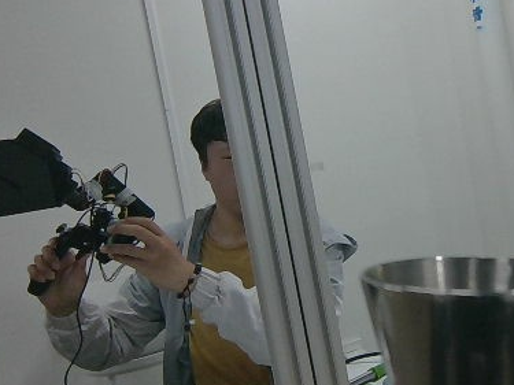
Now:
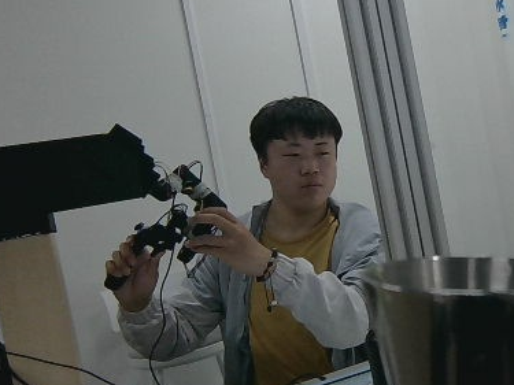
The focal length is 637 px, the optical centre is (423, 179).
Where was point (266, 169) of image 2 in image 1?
[207, 171]
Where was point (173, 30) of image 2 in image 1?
[132, 22]
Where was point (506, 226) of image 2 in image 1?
[482, 224]
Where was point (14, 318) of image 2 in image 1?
out of view
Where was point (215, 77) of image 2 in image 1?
[177, 70]
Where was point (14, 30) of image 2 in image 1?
out of view
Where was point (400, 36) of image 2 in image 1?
[273, 45]
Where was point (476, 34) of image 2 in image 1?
[452, 26]
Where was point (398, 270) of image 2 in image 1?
on the gripper
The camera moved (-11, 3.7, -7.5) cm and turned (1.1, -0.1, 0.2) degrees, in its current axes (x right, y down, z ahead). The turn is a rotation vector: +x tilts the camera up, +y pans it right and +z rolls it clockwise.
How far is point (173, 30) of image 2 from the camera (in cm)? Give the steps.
In image 1: (132, 22)
Lens distortion: small
With the camera's turn undone = (132, 22) rotated by (-1.1, 0.1, -0.2) degrees = (134, 36)
Parallax in x = 134 − 173 = -39 px
Pixels from centre = 134 − 423 = -289 px
Depth = (focal length × move right − pixels from centre × move ahead) ÷ parallax = (637 × (-11) − (-289) × (-7.5)) ÷ (-39) = (-7007 − 2167.5) ÷ (-39) = -9174.5 ÷ (-39) = 235.2 cm
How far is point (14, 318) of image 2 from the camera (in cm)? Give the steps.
In image 1: out of view, so can't triangulate
Depth ≈ 100.6 cm
